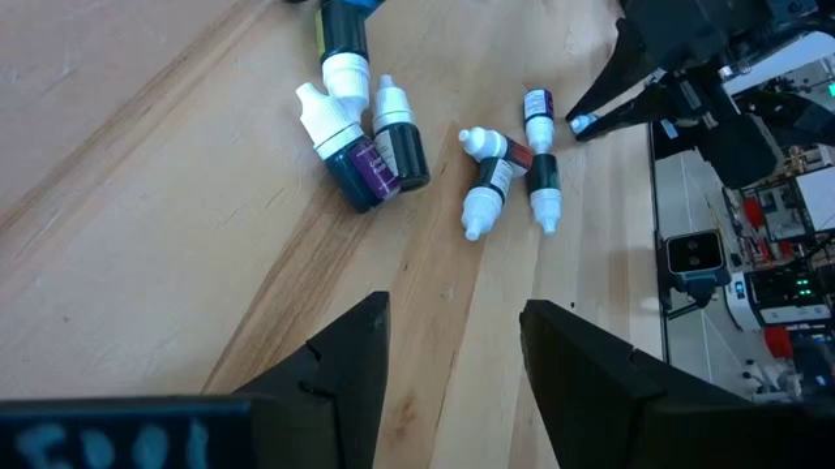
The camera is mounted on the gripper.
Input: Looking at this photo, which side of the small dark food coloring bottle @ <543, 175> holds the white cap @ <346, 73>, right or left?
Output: left
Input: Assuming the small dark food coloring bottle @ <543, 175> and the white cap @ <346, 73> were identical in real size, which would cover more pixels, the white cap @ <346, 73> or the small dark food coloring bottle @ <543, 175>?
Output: the white cap
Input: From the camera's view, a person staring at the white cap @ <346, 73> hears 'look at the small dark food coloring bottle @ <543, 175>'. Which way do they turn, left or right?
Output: right
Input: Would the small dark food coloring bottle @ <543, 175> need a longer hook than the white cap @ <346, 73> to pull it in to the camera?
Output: yes
